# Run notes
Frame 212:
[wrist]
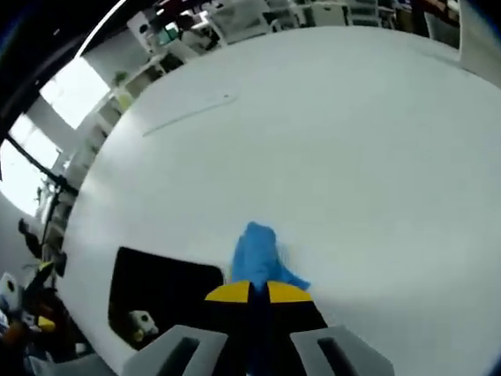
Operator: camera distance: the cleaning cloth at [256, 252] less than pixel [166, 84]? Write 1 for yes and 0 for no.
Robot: 1
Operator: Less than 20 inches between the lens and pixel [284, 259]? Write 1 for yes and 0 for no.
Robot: 1
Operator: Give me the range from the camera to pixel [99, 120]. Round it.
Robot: About 127 inches.
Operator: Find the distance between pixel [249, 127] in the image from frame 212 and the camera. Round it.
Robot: It's about 12 inches away.
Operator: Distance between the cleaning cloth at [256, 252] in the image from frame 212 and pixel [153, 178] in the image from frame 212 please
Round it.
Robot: Around 11 inches.
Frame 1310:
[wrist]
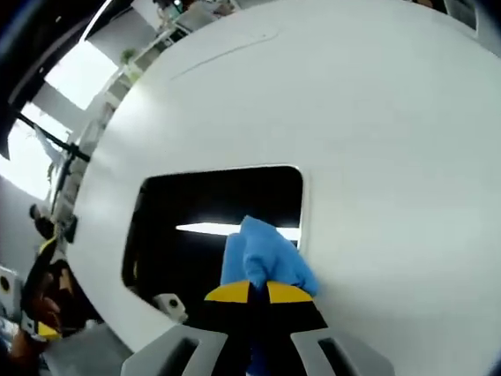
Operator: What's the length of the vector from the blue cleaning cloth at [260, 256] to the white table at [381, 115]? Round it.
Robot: Straight line: 7 inches.
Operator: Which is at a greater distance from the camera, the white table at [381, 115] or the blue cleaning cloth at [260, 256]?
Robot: It would be the white table.
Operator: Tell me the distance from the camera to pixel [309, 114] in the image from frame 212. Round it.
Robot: Somewhere near 10 inches.
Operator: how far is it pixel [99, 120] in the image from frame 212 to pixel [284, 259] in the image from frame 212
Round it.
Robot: Somewhere around 202 inches.
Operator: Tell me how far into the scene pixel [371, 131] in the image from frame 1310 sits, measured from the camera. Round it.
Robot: 6 inches.
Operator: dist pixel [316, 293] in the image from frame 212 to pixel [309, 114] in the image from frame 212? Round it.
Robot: roughly 10 inches
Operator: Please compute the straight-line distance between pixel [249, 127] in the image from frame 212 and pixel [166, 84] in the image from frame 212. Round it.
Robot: It's about 28 inches.
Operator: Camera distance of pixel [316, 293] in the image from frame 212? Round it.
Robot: Roughly 6 inches.
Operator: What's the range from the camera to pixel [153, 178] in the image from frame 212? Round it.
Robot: 13 inches, roughly.
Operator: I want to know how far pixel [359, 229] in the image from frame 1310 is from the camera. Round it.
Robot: I'd estimate 5 inches.
